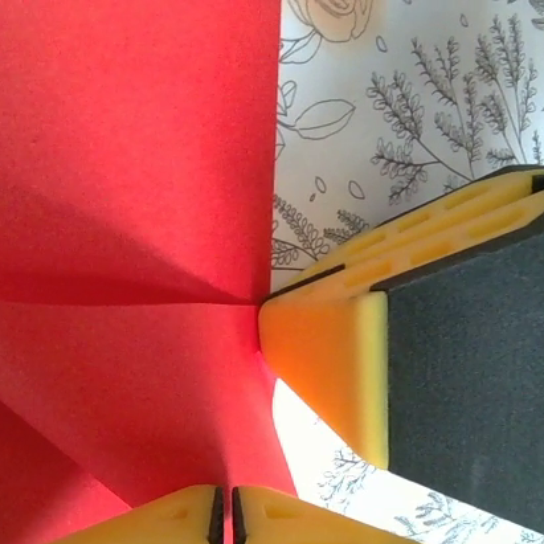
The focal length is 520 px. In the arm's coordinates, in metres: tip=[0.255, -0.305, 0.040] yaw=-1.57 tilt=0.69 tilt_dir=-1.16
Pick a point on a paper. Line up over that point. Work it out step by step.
Paper: pixel (29, 238)
Spot straight below the gripper: (173, 467)
Offset right in the picture ≈ -0.025 m
Offset up in the picture ≈ 0.048 m
Picture right, in the arm's axes = (cos(yaw), sin(yaw)) = (cos(-1.57), sin(-1.57)) = (0.001, -1.000)
Picture up, in the arm's axes = (-sin(yaw), cos(yaw)) = (1.000, 0.001)
Move = offset right · picture right + offset up · picture up = -0.025 · (0.001, -1.000) + 0.048 · (1.000, 0.001) = (0.048, 0.025) m
New position = tip + move = (0.255, -0.305) + (0.048, 0.025) = (0.303, -0.280) m
Distance to move = √(0.048² + 0.025²) = 0.054 m
Lined up before the move (within 0.02 m)? 0.054 ≥ 0.02, so no
